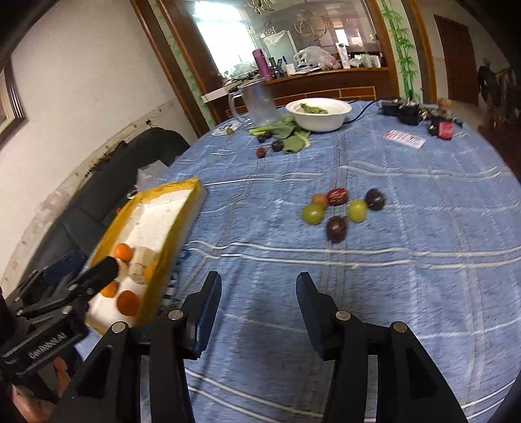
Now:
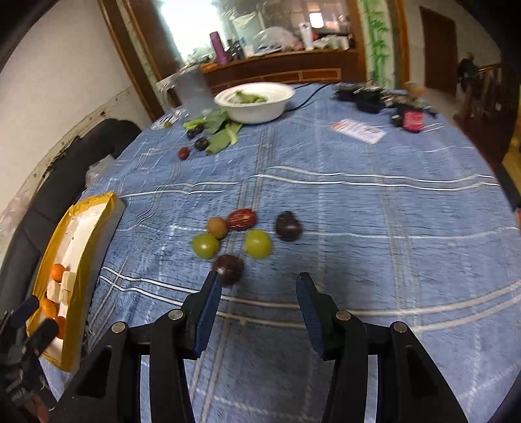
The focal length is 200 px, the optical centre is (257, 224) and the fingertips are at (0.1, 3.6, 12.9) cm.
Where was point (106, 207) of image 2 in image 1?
[193, 190]
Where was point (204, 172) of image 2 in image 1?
[290, 165]
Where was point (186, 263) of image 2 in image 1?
[296, 228]
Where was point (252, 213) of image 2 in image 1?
[345, 192]
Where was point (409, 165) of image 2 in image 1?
[447, 162]
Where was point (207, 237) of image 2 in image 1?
[317, 206]
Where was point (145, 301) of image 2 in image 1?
[252, 264]
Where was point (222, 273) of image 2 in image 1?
[337, 230]
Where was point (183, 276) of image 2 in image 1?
[293, 239]
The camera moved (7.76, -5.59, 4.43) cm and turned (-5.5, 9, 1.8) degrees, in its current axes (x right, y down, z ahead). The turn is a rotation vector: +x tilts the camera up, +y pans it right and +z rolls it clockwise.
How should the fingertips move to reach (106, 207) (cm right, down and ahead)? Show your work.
Same point in image 1: (193, 190)
Lens distortion: too large to triangulate
Depth ≈ 24.5 cm
Right of the camera ≈ -23.3 cm
Down from the camera ≈ -2.7 cm
From the fingertips = (right, down, depth) - fingertips = (-23.3, -2.7, 24.5) - (0.1, 3.6, 12.9) = (-23.4, -6.3, 11.6) cm
If I closed now, would that point be between the fingertips? no
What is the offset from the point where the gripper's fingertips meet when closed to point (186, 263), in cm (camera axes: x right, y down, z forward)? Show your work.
Same point in image 1: (296, 228)
Lens distortion: small
Without the rotation = (296, 228) rotated by (5.5, -9, -1.8) degrees = (264, 208)
Disparity in x = 264 - 186 = 78 px
Pixels from centre = 264 - 257 = 7 px
Depth = (focal length × move right - pixels from centre × move ahead) / disparity = (200 × 7.76 - 7 × 4.43) / 78 = (1552 - 31.01) / 78 = 1520.99 / 78 = 19.5 cm
Right of the camera ≈ -7.3 cm
Down from the camera ≈ 4.0 cm
From the fingertips = (right, down, depth) - fingertips = (-7.3, 4.0, 19.5) - (0.1, 3.6, 12.9) = (-7.4, 0.4, 6.6) cm
If I closed now, would that point be between the fingertips? no
